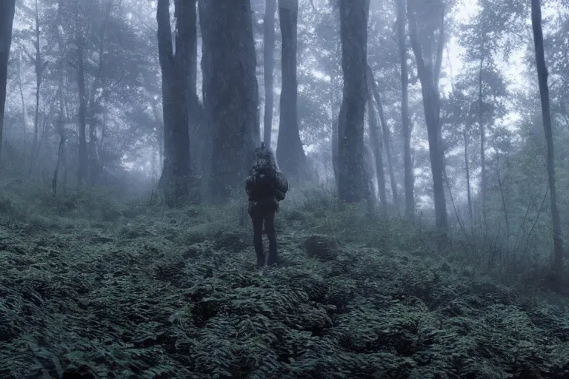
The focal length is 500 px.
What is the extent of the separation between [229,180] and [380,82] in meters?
19.7

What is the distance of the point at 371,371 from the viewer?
4672mm

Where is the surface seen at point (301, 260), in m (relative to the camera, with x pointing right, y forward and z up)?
(0.29, 8.89, -1.26)

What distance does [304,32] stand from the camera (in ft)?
107

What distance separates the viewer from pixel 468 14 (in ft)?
88.3

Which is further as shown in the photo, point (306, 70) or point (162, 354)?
point (306, 70)

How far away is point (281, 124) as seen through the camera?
21969 mm

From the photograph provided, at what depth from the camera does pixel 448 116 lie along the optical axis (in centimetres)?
3102

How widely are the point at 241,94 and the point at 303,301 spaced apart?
10.1 meters

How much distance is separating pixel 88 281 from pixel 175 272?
56.5 inches

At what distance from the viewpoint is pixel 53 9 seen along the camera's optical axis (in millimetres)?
31344

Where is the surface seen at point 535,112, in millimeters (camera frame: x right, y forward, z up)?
(16241, 32562, 5014)

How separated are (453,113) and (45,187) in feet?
78.6

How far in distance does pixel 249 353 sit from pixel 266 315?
1136mm

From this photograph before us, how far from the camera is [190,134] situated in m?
19.3

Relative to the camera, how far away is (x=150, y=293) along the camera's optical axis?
6.14m

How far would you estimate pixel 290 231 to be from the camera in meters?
11.8

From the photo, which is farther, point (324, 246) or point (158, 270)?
point (324, 246)

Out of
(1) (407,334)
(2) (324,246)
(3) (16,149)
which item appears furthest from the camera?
(3) (16,149)

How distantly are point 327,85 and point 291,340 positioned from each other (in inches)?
1346

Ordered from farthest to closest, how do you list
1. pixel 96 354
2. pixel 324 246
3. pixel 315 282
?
pixel 324 246 → pixel 315 282 → pixel 96 354

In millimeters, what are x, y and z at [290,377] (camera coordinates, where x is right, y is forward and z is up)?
(54, 4324, -1622)

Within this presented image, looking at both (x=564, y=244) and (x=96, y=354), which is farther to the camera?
(x=564, y=244)
